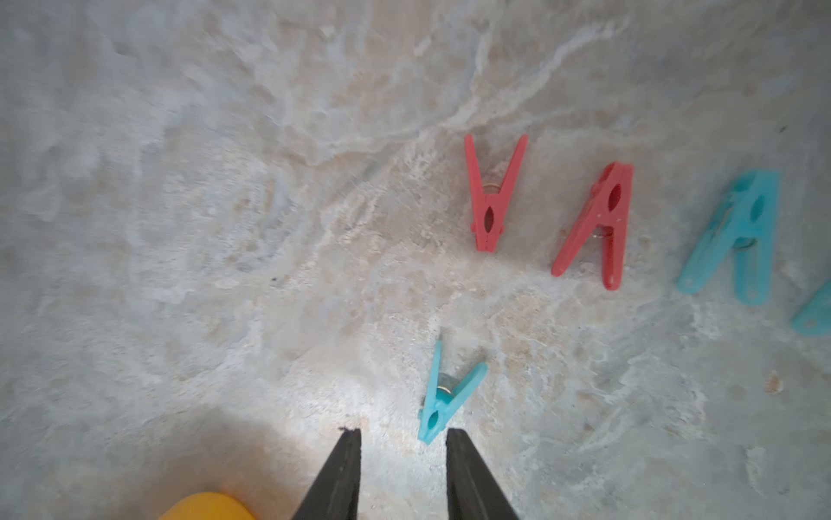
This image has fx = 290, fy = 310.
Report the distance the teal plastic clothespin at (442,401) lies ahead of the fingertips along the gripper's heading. approximately 5.4 centimetres
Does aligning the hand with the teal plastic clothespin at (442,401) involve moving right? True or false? true
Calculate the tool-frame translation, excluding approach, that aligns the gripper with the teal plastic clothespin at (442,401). right 2.1 centimetres / down 4.6 centimetres
